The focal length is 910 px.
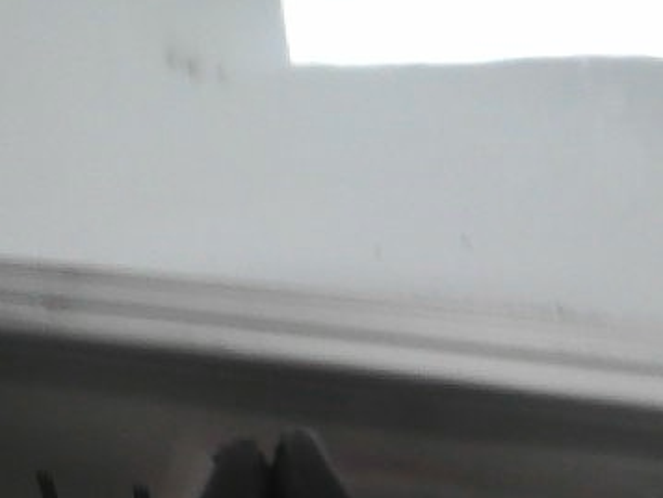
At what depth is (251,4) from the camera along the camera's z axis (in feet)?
0.84

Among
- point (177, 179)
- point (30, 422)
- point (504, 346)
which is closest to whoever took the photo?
point (504, 346)

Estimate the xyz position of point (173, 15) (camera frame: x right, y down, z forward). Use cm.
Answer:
(-4.5, -6.7, 25.9)

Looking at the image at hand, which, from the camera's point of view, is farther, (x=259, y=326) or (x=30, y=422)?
(x=30, y=422)

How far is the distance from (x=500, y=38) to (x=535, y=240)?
0.06 meters

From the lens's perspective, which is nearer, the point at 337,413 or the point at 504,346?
the point at 504,346

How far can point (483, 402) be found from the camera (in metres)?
0.23

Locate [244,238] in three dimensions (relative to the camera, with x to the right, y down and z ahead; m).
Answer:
(-0.023, -0.003, 0.241)

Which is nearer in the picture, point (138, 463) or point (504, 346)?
point (504, 346)

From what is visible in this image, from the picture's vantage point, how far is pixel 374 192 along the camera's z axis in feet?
0.79

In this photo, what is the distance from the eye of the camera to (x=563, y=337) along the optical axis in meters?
0.23

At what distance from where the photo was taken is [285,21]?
25.5 centimetres

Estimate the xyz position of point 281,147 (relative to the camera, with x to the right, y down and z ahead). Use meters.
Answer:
(-0.014, -0.027, 0.246)

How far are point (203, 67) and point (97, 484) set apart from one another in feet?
0.60

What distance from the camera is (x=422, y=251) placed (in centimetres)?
23.5

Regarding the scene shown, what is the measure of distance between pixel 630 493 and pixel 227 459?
0.22 metres

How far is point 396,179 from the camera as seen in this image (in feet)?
0.79

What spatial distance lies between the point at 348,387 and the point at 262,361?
0.082ft

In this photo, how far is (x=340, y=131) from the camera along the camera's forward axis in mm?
245

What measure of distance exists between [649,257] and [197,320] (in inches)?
4.47

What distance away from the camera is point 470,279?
233mm

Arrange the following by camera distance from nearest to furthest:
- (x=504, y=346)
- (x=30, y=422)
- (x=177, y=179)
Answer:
(x=504, y=346) → (x=177, y=179) → (x=30, y=422)

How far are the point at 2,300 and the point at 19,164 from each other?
0.132 feet
